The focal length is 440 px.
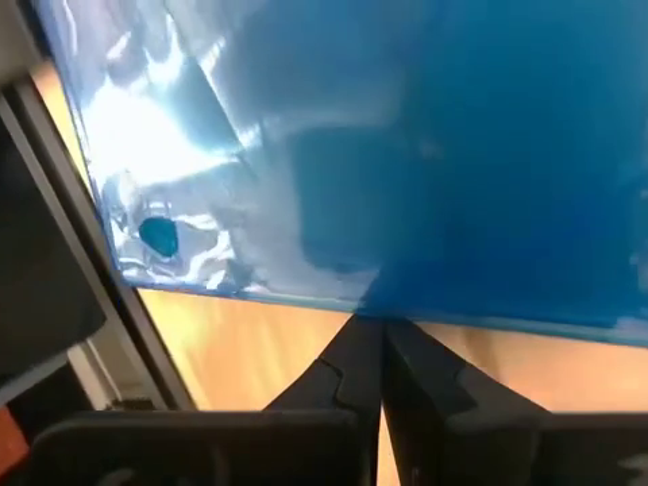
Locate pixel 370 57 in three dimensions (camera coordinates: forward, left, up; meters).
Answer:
(0.084, -0.009, 0.035)

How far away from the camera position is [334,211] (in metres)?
0.10

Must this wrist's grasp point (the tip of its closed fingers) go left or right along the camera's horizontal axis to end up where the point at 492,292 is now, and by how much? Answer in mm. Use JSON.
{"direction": "right", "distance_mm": 21}

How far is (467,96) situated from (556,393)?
0.07m

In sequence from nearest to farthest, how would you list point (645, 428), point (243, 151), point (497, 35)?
point (645, 428) < point (497, 35) < point (243, 151)

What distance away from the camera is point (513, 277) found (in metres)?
0.09

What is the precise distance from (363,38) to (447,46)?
16mm

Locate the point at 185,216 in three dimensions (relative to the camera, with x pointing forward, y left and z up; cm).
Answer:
(11.3, 3.5, 0.7)

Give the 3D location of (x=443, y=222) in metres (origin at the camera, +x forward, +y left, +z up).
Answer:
(0.088, -0.024, 0.004)

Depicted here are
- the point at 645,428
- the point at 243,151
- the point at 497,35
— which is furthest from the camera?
the point at 243,151

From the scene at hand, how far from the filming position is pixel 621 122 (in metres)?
0.07

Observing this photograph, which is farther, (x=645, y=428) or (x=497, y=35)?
(x=497, y=35)

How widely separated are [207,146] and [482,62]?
6.2 cm

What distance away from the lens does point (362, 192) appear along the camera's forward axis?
0.09 metres

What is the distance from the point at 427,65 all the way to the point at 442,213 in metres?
0.03

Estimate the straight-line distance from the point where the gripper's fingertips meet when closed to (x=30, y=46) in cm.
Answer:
11.4

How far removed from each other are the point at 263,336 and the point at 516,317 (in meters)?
0.06

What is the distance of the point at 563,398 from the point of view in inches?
3.77

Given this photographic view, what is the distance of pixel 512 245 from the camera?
0.08 m

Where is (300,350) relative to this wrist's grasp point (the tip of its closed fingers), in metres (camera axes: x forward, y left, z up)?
(0.008, 0.020, -0.009)

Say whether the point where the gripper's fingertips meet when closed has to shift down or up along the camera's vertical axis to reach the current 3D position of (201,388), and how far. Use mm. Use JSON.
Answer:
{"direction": "down", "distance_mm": 26}

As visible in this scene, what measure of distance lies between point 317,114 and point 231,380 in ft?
0.27

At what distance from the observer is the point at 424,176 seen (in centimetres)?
8.7

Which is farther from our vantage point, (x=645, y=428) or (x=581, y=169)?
(x=581, y=169)

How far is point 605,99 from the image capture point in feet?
0.23

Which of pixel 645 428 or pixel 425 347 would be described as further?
pixel 425 347

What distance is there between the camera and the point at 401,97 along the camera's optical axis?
0.08 meters
